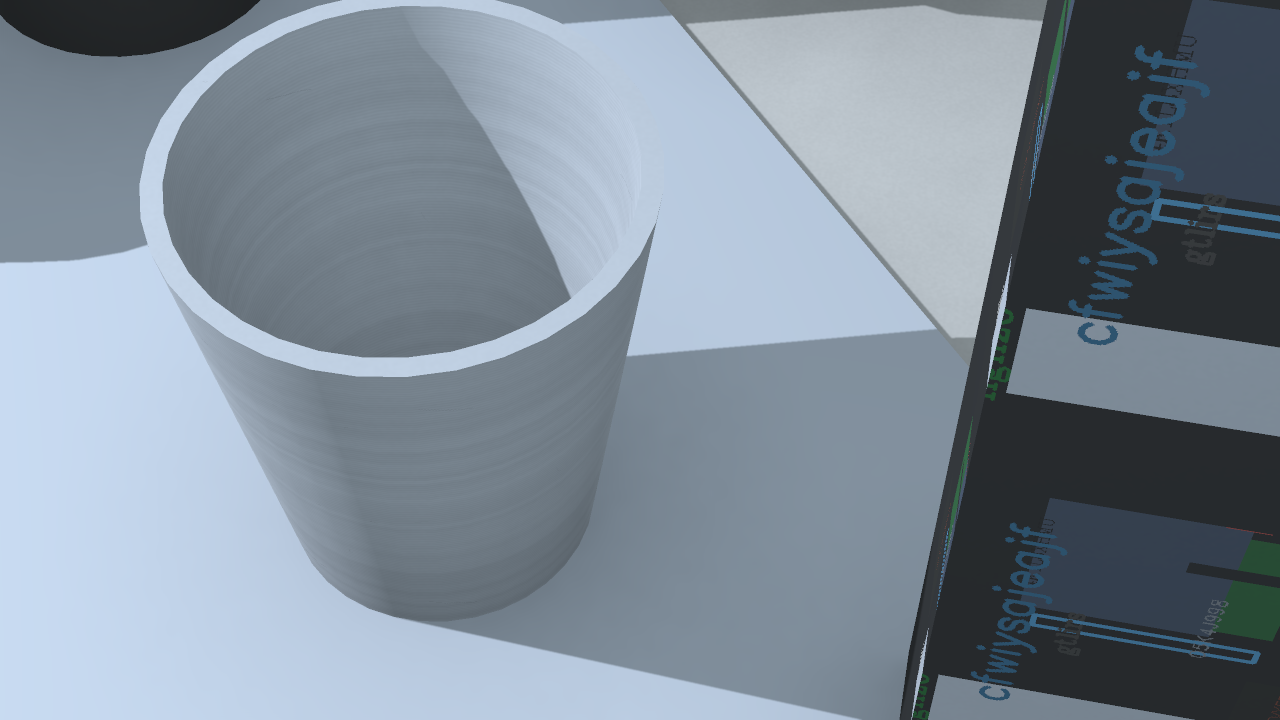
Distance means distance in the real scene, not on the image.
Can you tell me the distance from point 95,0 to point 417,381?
0.538 ft

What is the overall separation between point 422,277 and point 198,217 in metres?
0.051

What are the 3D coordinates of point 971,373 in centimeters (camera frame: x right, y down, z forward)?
(4.0, 0.2, 24.9)

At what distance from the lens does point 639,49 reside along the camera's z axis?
0.397 meters

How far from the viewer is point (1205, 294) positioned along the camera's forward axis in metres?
0.189

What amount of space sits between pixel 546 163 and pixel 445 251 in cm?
2.9

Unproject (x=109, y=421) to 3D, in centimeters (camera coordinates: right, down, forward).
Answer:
(-8.8, 1.0, 34.2)

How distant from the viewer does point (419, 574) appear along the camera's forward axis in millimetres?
304

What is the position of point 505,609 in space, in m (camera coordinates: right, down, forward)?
(-0.021, 0.039, 0.321)

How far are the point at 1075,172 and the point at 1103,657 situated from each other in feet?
0.264

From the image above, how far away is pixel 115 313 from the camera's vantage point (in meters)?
0.356

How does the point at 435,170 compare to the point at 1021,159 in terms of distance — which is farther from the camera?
the point at 435,170

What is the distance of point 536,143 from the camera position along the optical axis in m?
0.304

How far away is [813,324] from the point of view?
355 millimetres

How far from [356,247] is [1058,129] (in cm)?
16.4

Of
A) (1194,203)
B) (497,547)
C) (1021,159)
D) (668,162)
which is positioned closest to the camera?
(1194,203)

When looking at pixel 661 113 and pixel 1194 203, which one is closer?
pixel 1194 203

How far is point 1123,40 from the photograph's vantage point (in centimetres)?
16.8

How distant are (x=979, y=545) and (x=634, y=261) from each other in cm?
6.2

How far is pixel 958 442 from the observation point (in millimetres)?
255

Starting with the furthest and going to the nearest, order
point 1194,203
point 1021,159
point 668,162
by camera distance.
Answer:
point 668,162, point 1021,159, point 1194,203

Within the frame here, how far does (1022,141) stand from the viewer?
21.5 cm
